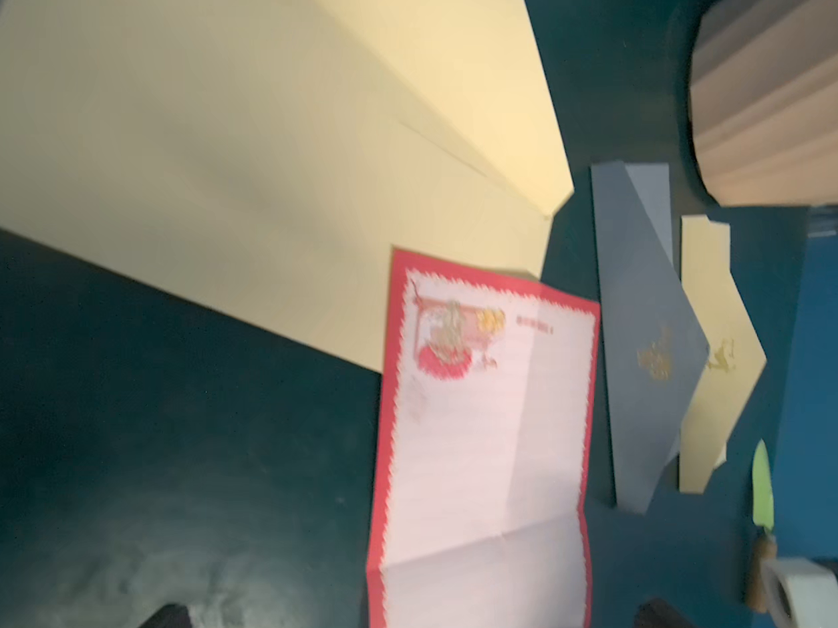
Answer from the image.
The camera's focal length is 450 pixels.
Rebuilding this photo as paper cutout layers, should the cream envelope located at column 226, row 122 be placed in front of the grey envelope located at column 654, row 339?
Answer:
yes
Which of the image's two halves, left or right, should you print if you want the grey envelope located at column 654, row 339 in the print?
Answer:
right
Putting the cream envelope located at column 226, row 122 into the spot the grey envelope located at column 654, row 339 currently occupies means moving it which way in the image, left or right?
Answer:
right
